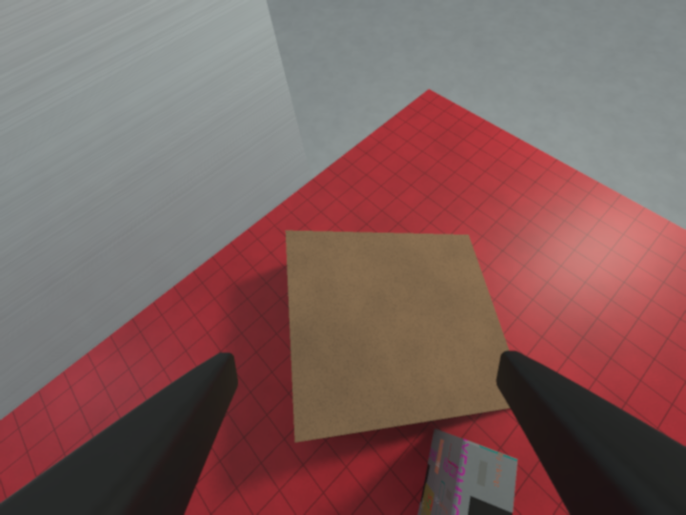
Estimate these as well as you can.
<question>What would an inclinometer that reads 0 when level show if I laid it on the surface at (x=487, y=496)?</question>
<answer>0 deg</answer>
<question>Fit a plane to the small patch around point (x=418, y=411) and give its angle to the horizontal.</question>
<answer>18 deg</answer>
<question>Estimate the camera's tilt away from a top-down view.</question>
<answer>26 deg</answer>
